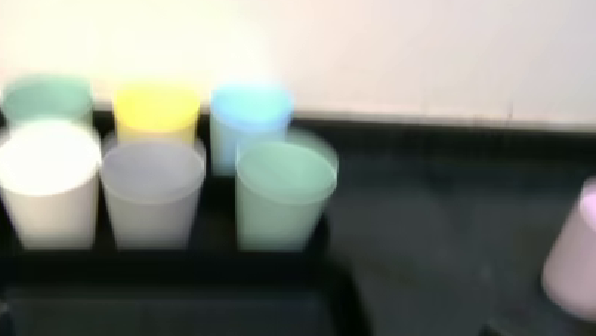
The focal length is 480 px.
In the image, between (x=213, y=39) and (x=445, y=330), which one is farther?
(x=213, y=39)

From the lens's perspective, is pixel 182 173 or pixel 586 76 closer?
pixel 182 173

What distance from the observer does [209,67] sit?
0.51 m

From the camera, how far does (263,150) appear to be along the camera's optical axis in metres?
0.41

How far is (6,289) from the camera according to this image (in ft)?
1.04

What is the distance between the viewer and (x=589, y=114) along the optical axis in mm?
649

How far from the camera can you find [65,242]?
323 mm

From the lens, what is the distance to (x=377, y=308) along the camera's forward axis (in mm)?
400

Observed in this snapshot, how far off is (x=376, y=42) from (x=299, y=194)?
0.22 m

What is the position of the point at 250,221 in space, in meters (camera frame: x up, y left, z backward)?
(-0.042, 0.038, -0.374)

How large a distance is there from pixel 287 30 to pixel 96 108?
219mm

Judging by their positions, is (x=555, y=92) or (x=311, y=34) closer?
(x=311, y=34)

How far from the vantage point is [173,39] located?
1.596ft

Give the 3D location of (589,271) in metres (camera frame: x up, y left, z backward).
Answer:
(-0.083, -0.228, -0.416)

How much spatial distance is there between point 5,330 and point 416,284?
0.39 meters

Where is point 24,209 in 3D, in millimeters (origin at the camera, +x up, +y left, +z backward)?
(-28, 186, -301)

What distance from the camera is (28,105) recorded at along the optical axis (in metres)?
0.41

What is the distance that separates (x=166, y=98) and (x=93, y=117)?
80 mm

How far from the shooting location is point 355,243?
461 mm

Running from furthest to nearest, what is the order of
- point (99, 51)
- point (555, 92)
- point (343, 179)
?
1. point (555, 92)
2. point (343, 179)
3. point (99, 51)

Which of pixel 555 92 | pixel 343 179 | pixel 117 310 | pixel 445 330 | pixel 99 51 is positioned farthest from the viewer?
pixel 555 92

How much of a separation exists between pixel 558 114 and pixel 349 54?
0.933 ft

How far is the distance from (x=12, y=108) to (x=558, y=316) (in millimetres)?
508
